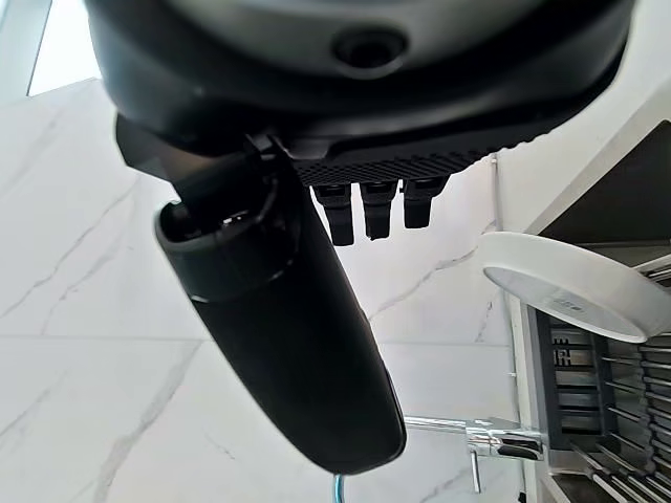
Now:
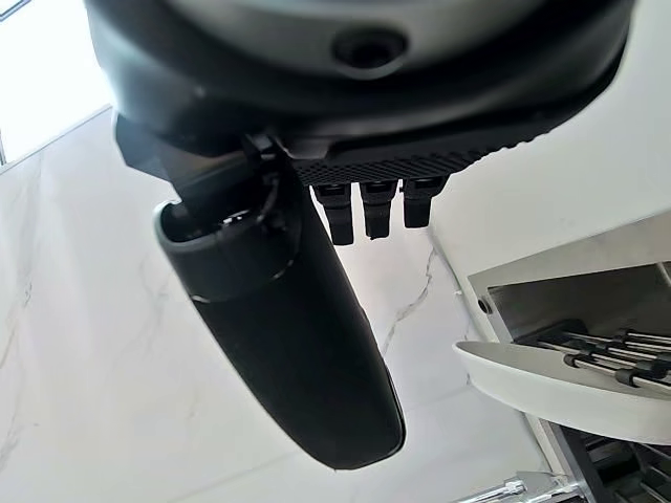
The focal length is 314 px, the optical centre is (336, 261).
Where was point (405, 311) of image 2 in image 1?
[445, 263]
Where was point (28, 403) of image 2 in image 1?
[131, 229]
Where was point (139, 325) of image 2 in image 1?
hidden
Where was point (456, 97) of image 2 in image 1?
on the gripper
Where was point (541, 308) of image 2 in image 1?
hidden
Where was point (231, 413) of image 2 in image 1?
hidden
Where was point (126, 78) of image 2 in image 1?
on the gripper
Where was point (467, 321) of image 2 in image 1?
[497, 290]
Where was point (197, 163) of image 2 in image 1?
on the gripper
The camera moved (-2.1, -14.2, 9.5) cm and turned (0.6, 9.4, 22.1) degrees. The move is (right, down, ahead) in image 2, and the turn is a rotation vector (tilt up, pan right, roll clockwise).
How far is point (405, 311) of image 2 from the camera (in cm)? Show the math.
In image 1: (445, 263)
Lens distortion: small
Without the rotation = (445, 263) rotated by (-0.6, -9.4, -22.1) degrees = (385, 236)
Parallax in y = 236 - 311 = -75 px
Pixels from centre = 236 - 261 = -25 px
Depth = (focal length * move down - pixels from centre * move ahead) / parallax = (314 * (-14.2) - (-25) * 9.5) / (-75) = (-4458.8 - (-237.5)) / (-75) = -4221.3 / (-75) = 56.3 cm
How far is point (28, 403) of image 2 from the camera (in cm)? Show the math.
In image 1: (131, 229)
Lens distortion: too large to triangulate
Estimated depth: about 66.7 cm
